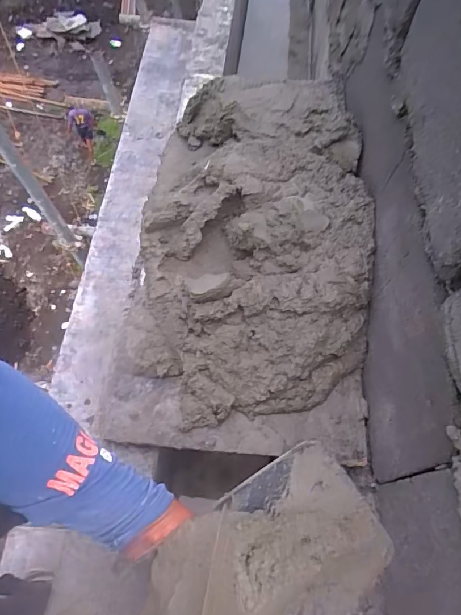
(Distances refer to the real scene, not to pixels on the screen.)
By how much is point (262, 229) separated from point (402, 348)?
25.5 cm

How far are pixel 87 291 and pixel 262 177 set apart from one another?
1039 millimetres

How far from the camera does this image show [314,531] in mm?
380

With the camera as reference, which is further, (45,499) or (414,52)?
(414,52)

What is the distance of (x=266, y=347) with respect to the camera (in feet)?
1.84

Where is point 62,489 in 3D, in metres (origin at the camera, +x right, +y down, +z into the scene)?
(-0.145, 0.157, 0.371)

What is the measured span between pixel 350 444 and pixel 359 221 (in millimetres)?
310

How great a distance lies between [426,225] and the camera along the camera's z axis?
487 millimetres

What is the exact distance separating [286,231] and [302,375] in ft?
0.66

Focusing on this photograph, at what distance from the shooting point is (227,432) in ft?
1.84

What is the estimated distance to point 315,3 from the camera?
141.7 centimetres

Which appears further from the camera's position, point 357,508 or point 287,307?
point 287,307

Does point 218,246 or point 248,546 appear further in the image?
point 218,246

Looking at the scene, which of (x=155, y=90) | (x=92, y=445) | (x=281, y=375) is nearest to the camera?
(x=92, y=445)

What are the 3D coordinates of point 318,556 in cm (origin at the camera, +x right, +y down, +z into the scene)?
(7.4, 21.0, 36.5)

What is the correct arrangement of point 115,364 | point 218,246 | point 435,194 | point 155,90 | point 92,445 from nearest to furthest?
point 92,445
point 435,194
point 115,364
point 218,246
point 155,90

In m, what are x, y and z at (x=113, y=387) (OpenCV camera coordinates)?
(-0.160, 0.110, 0.591)

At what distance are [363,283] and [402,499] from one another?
269 mm

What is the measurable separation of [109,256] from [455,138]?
1362mm

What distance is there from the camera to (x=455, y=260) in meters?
0.42

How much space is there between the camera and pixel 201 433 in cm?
55.8

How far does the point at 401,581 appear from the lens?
0.45 meters

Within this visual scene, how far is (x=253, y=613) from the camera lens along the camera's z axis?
33.3cm
